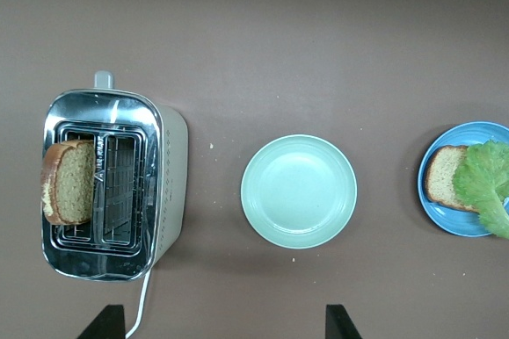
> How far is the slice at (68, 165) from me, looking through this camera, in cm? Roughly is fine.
roughly 40 cm
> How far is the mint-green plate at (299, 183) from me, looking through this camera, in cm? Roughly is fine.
roughly 60 cm
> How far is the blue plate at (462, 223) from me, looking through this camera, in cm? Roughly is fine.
roughly 60 cm
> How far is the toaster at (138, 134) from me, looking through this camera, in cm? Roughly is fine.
roughly 42 cm
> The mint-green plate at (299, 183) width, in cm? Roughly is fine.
roughly 20 cm
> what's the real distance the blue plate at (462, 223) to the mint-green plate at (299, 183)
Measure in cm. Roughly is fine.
roughly 30 cm
